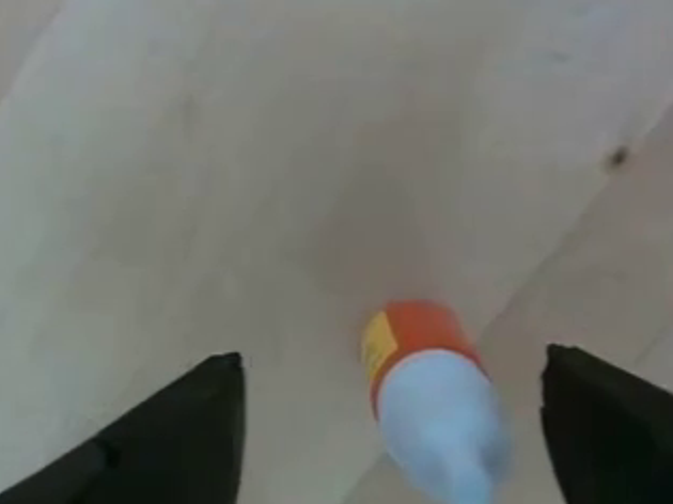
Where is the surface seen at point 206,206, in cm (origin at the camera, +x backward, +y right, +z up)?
(-12.1, -2.3, 0.8)

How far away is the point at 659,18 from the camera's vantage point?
11.6cm

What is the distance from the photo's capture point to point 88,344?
0.126 metres

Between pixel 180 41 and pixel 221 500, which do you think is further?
pixel 180 41

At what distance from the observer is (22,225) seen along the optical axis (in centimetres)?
12.1

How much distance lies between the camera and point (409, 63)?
0.381 feet

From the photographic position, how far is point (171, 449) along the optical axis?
0.236ft

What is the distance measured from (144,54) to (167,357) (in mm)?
54

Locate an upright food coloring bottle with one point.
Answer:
(432,404)

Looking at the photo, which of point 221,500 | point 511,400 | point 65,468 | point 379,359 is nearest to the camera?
point 65,468

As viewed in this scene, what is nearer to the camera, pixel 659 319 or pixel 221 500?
pixel 221 500

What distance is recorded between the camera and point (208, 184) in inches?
4.72

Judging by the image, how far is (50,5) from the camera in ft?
0.366

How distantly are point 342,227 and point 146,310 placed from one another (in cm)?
3.9

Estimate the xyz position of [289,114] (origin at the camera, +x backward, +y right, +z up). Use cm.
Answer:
(-11.8, -0.8, 2.3)

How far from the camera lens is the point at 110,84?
0.115 meters

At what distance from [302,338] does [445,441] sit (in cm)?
4.5
